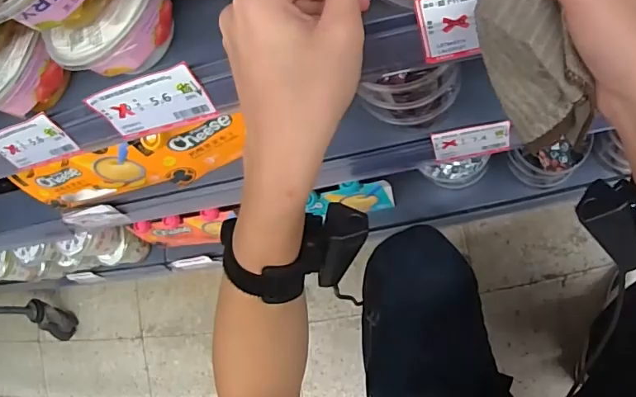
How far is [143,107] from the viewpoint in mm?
398

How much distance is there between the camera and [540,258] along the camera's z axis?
930mm

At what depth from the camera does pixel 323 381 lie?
3.320ft

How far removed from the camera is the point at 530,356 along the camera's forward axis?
0.90 meters

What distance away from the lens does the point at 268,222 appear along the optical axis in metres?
0.31

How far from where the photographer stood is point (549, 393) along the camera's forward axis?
86.9 cm

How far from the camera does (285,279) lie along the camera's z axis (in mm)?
347

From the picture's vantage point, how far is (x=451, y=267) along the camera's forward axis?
0.71 meters

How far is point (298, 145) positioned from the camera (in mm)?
288
